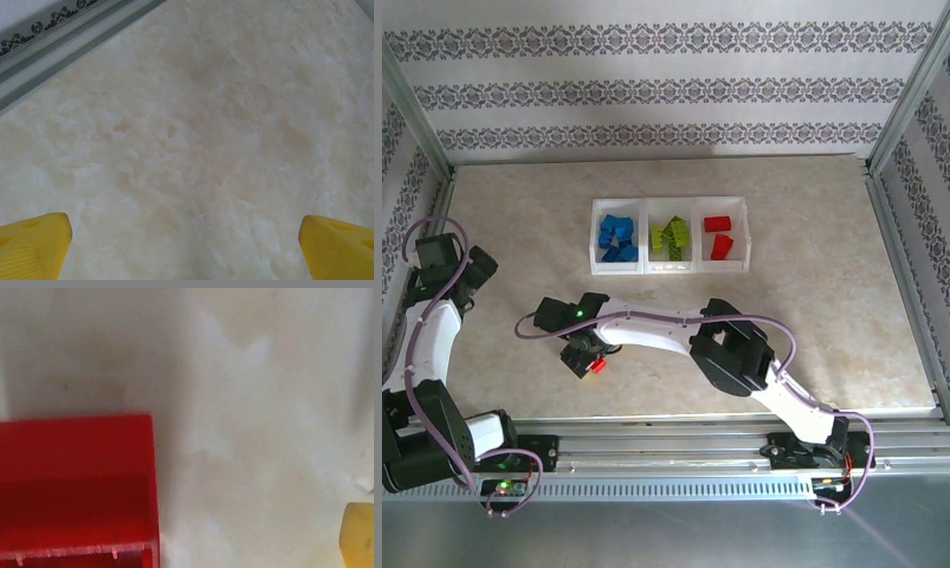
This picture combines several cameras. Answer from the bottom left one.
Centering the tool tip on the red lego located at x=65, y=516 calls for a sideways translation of 2.0 centimeters to the left.
